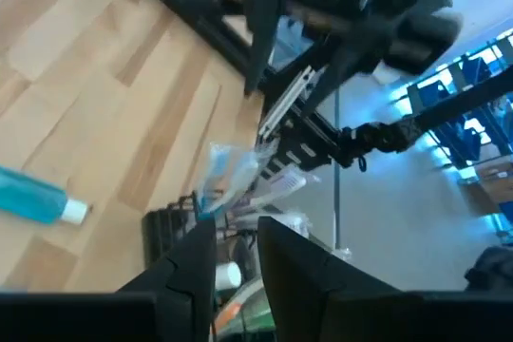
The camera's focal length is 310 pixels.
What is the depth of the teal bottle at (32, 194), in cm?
27.9
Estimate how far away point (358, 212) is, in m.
2.52
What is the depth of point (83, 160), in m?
0.34
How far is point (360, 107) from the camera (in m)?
3.39
